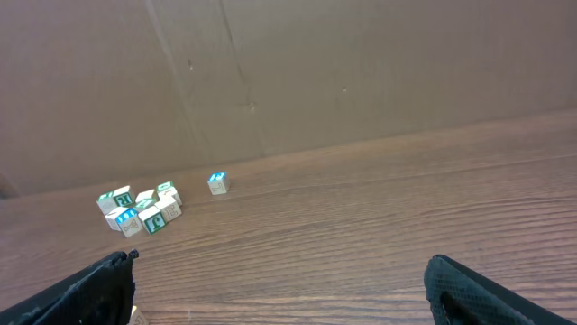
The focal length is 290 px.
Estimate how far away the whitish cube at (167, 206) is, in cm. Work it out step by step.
True size ≈ 3.9 cm
Edge pixels: (162, 198), (175, 217)
Apparent size = √((175 − 162)² + (217 − 198)²) = 23 px
Distance = focal length × true size ÷ apparent size = 290 × 3.9 ÷ 23 = 49.2 cm
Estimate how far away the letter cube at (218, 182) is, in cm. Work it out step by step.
True size ≈ 4.0 cm
Edge pixels: (215, 173), (222, 193)
Apparent size = √((222 − 215)² + (193 − 173)²) = 21 px
Distance = focal length × true size ÷ apparent size = 290 × 4.0 ÷ 21 = 55.2 cm
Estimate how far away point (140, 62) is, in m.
0.606
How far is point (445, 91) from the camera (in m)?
0.550
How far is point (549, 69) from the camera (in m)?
0.510
